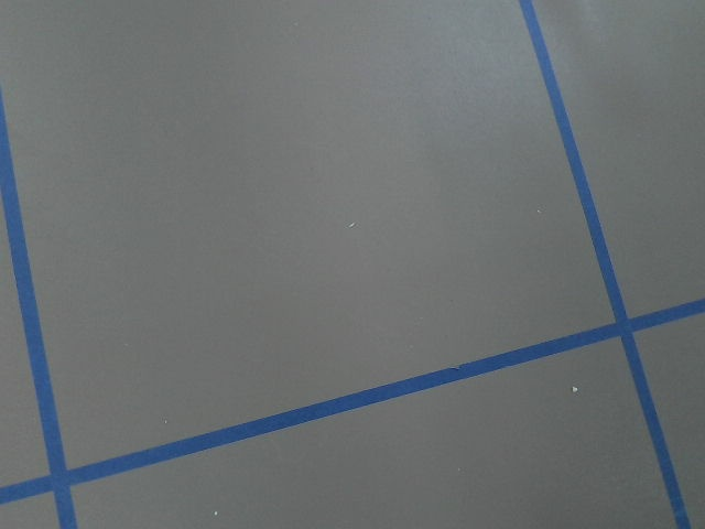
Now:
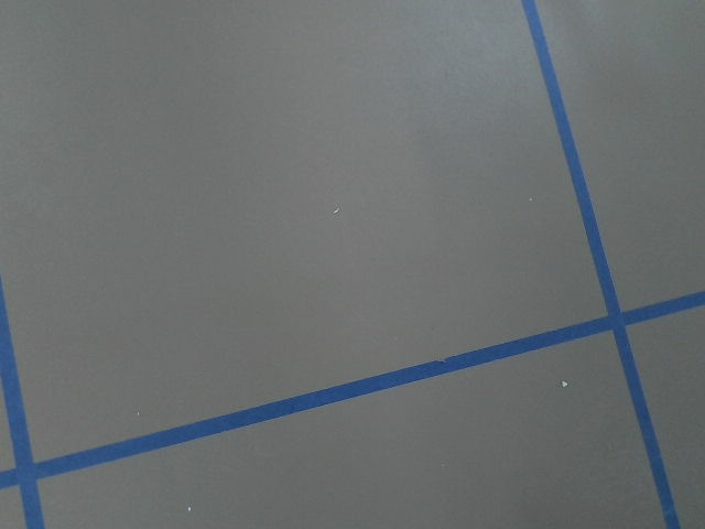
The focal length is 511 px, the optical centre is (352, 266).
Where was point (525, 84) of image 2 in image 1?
[531, 100]
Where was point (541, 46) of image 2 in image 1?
[545, 64]
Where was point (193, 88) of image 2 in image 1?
[214, 111]
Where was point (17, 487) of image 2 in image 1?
[51, 493]
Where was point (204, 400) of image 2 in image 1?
[228, 408]
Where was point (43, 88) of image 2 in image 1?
[73, 113]
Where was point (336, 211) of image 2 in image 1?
[351, 225]
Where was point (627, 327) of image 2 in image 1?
[634, 334]
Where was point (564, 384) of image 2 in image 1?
[575, 389]
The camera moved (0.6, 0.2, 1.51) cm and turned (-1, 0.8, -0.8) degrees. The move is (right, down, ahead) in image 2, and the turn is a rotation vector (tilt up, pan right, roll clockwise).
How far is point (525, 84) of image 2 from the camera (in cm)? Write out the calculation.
Same point in image 1: (531, 100)
Lens distortion: small
Without the rotation = (531, 100) rotated by (1, -0.8, 0.8) degrees = (526, 93)
Parallax in y = 93 - 84 = 9 px, too small to triangulate
Estimated depth: about 38.4 cm
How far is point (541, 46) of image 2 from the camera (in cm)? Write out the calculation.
Same point in image 1: (545, 64)
Lens distortion: small
Without the rotation = (545, 64) rotated by (1, -0.8, 0.8) degrees = (541, 57)
Parallax in y = 57 - 46 = 11 px
Pixels from centre = 57 - 266 = -209 px
Depth = (focal length * move down - pixels from centre * move ahead) / parallax = (511 * 0.2 - (-209) * 1.51) / 11 = (102.2 - (-315.59)) / 11 = 417.79 / 11 = 38.0 cm
